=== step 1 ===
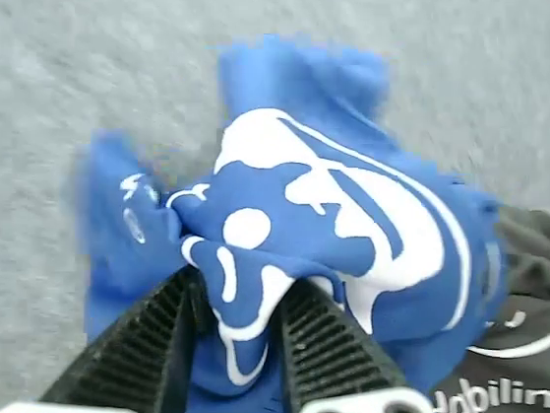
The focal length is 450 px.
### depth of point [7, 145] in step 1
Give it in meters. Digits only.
0.250

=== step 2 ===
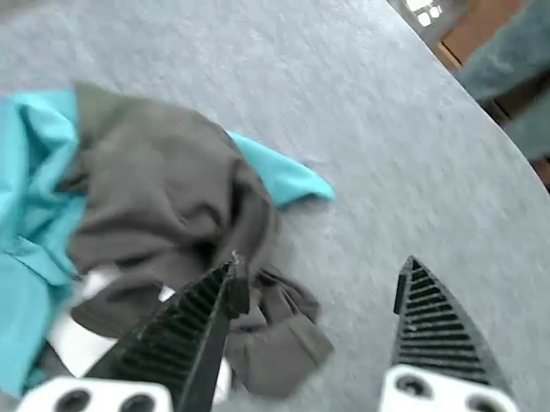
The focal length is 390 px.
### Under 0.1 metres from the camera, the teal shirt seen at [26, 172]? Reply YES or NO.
NO

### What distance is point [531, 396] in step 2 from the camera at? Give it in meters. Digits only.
0.324

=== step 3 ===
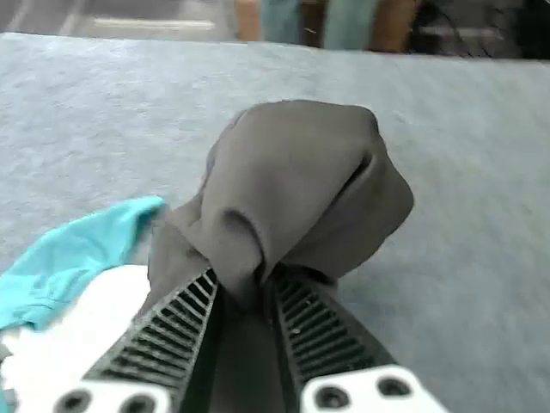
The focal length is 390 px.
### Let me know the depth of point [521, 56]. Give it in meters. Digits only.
1.260

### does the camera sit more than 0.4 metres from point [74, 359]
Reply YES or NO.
NO

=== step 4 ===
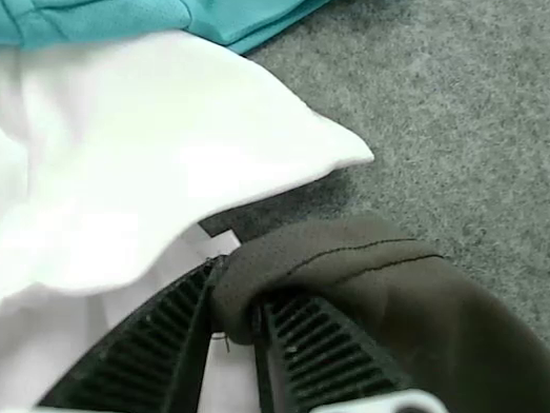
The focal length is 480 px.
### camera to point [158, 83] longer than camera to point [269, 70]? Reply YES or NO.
NO

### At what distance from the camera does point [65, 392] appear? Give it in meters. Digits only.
0.083

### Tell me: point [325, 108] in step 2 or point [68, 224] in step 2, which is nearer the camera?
point [68, 224] in step 2

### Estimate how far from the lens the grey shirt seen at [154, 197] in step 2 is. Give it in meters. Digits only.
0.236

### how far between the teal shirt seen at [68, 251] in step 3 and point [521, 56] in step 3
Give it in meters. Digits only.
1.445

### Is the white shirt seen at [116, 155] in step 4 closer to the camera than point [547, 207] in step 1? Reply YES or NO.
YES

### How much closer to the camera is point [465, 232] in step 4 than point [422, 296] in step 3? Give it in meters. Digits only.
0.164

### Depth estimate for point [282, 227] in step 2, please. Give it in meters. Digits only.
0.321

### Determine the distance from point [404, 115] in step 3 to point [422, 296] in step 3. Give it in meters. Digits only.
0.174

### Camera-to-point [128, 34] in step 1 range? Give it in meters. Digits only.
0.274

